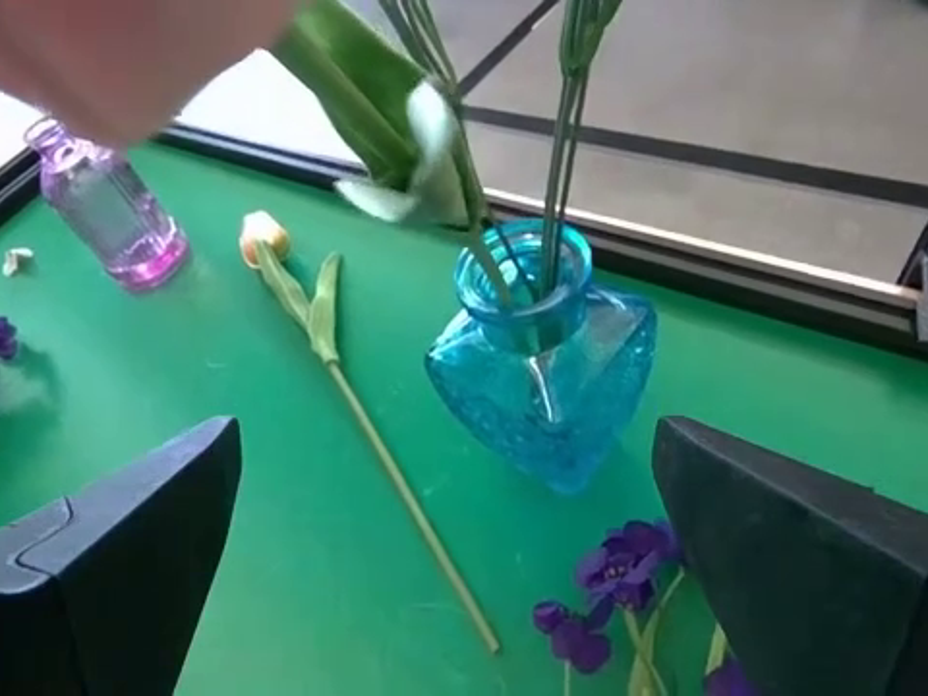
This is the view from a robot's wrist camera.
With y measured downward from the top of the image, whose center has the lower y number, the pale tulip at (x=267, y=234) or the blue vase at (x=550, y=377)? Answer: the pale tulip
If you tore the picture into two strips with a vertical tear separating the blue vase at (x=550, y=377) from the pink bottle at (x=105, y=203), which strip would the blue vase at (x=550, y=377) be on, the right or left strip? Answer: right
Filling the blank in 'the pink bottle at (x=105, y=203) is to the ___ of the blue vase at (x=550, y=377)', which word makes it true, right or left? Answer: left
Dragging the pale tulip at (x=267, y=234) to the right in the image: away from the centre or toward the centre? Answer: toward the centre
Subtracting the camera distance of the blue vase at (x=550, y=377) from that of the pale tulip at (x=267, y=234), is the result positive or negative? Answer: positive
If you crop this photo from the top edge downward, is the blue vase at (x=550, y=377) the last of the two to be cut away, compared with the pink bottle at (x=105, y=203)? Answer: yes
